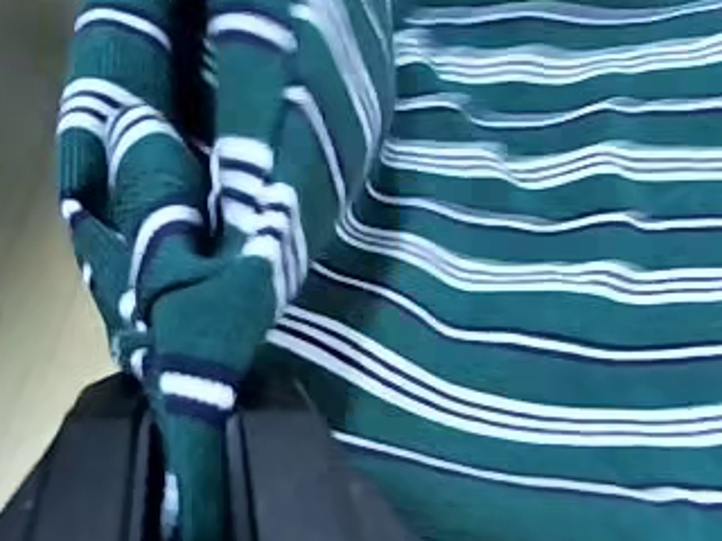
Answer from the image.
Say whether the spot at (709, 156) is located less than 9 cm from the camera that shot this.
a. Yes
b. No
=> b
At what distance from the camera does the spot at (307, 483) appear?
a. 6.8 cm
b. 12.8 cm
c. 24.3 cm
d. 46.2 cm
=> a
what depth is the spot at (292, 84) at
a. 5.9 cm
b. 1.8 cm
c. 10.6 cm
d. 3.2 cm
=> c
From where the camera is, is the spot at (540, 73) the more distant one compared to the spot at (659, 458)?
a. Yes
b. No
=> a
